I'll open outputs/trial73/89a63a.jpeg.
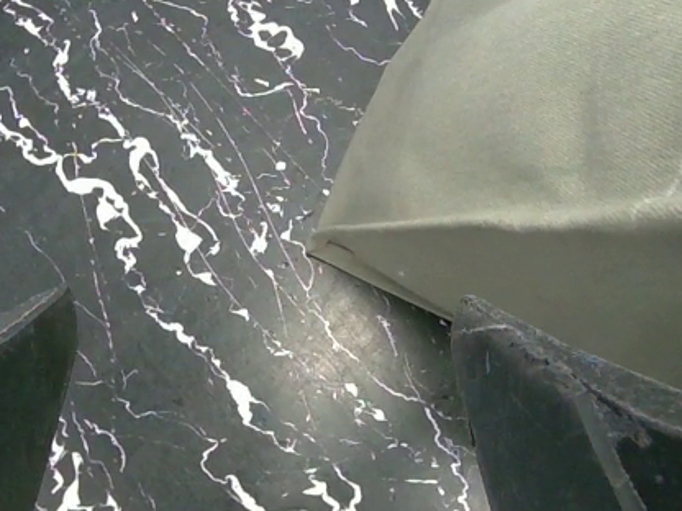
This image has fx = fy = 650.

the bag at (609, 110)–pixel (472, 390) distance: 0.093 m
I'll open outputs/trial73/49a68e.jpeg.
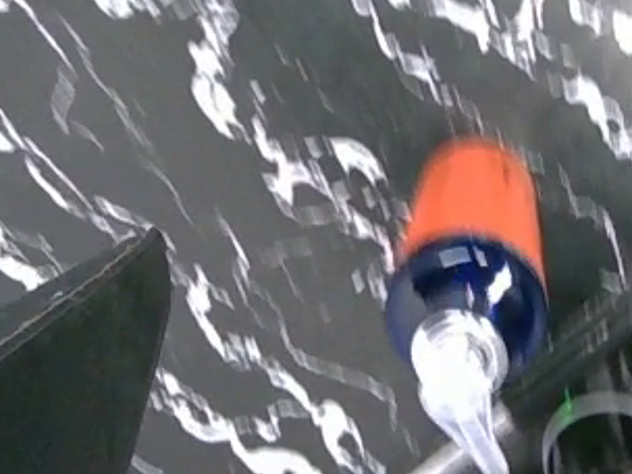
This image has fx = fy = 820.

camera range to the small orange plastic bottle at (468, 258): 0.269 m
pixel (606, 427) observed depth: 0.376 m
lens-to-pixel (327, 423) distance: 0.459 m
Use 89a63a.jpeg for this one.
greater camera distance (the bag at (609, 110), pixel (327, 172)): pixel (327, 172)
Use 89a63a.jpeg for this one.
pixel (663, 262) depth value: 0.167 m
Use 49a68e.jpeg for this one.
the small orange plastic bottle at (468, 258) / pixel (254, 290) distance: 0.190 m
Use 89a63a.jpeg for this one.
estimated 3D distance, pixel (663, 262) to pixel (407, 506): 0.266 m
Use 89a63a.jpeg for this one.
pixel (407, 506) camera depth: 0.387 m
